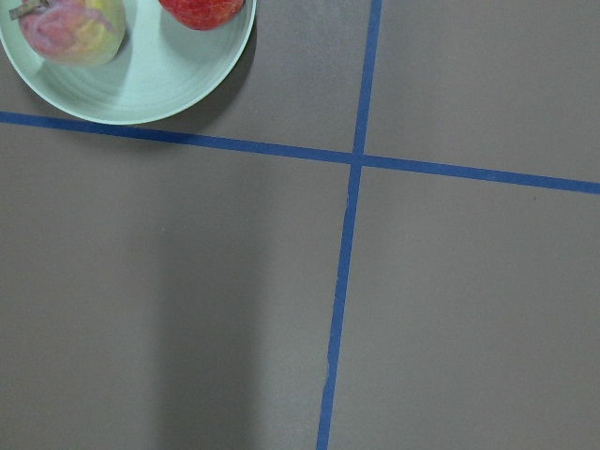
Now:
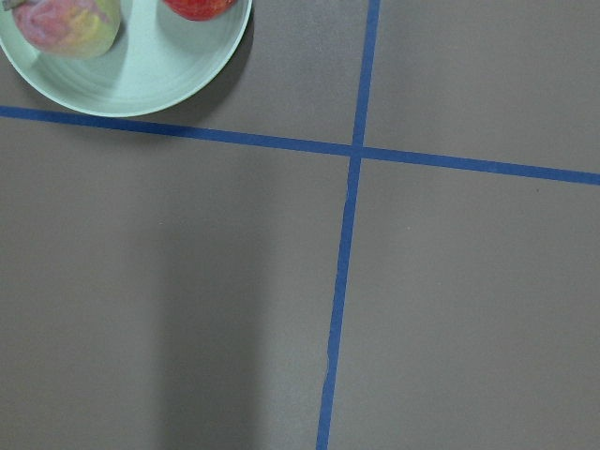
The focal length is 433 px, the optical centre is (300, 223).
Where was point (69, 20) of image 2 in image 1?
[75, 29]
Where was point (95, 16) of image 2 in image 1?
[100, 25]
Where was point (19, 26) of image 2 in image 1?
[25, 35]
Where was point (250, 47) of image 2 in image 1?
[253, 55]
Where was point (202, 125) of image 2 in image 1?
[205, 132]
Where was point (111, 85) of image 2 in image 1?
[114, 93]
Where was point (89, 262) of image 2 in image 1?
[92, 267]
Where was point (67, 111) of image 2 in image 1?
[70, 118]
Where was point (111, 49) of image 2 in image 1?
[115, 57]
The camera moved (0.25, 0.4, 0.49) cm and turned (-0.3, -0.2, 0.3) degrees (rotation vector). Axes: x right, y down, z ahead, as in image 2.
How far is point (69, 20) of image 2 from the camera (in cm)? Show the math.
Match in image 1: (75, 29)
Lens distortion: small
Corrected for the turn = (75, 29) rotated by (0.3, 0.2, -0.3) degrees = (75, 28)
Disparity in y = 28 − 20 = 8 px, too small to triangulate
Depth by eye ≈ 32.5 cm
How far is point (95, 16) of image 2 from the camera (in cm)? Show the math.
Match in image 1: (100, 25)
Lens distortion: small
Corrected for the turn = (100, 25) rotated by (0.3, 0.2, -0.3) degrees = (100, 24)
Disparity in y = 24 − 16 = 8 px, too small to triangulate
Depth by eye ≈ 33.4 cm
